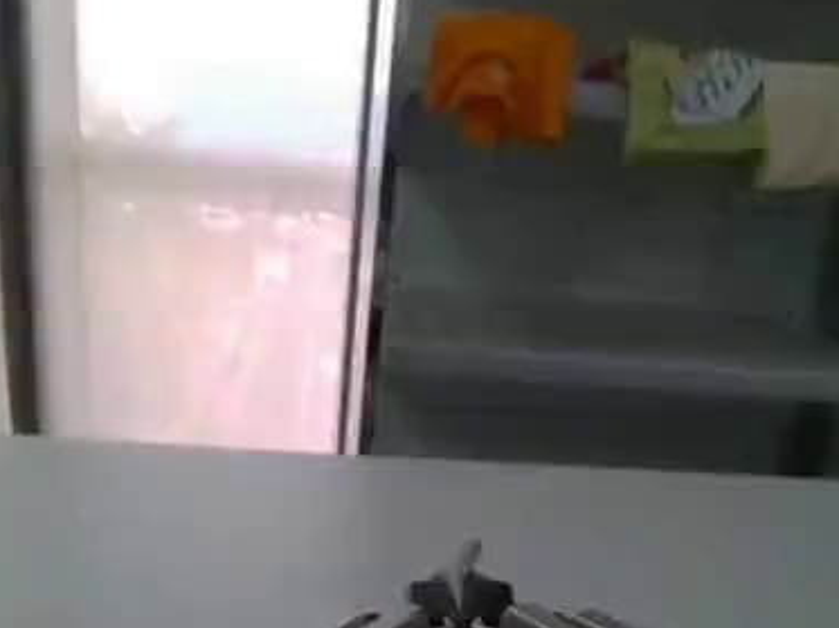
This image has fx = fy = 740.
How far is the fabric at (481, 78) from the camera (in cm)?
92.8
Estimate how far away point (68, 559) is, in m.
0.35
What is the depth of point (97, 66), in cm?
141.6
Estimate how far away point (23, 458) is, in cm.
44.6
